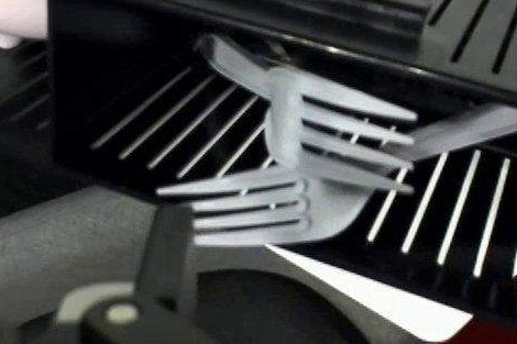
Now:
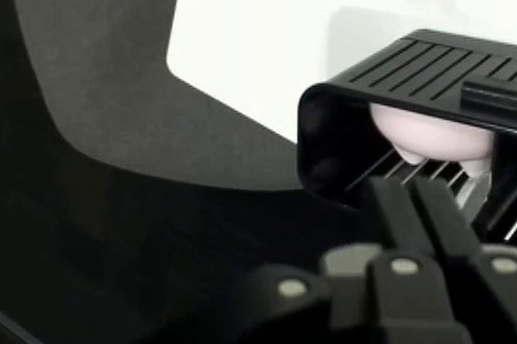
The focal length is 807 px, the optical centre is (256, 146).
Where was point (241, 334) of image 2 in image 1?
on the gripper
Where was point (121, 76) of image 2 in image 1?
out of view
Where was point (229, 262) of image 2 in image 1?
out of view
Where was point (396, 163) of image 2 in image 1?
out of view
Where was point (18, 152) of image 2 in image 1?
out of view
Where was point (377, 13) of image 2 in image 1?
out of view
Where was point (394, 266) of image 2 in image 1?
on the gripper
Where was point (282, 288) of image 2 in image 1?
on the gripper
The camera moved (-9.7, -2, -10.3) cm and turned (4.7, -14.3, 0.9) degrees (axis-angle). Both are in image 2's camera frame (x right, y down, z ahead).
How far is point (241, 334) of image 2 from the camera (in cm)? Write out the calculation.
Same point in image 1: it moves with the camera, so can't triangulate
Estimated depth ≈ 10.9 cm
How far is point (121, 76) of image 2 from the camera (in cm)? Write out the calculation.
Same point in image 1: out of view, so can't triangulate
Estimated depth ≈ 97.5 cm
